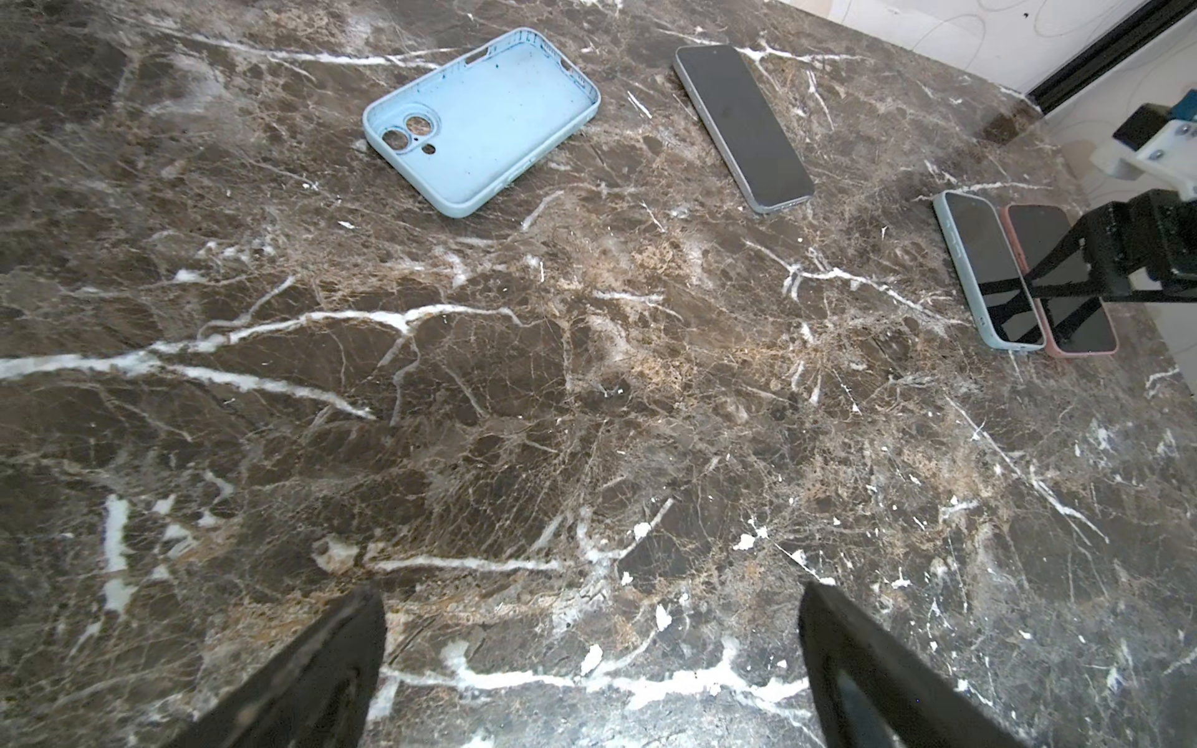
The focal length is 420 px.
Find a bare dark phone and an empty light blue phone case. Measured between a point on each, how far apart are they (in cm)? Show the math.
Bare dark phone: at (745, 126), depth ≈ 33.9 cm
Empty light blue phone case: at (482, 123), depth ≈ 26.3 cm
Gap across the image ≈ 19.7 cm
Depth gap = 33.9 - 26.3 = 7.6 cm
Straight-line distance = √(gap across the image² + depth gap²) = √(19.7² + 7.6²) = 21.1 cm
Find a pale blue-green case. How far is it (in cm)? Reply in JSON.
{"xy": [987, 272], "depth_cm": 37.8}
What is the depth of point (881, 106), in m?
0.43
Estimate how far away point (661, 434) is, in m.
0.24
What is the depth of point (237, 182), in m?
0.21
